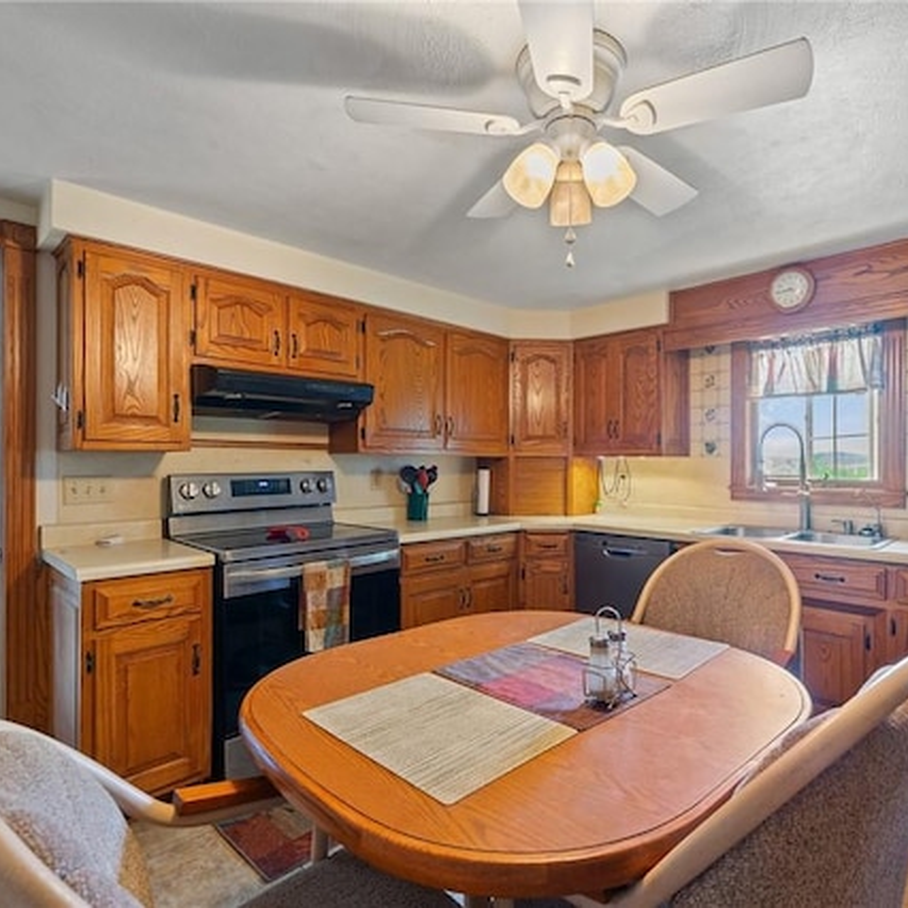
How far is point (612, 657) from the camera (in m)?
1.227
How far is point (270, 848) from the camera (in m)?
1.974
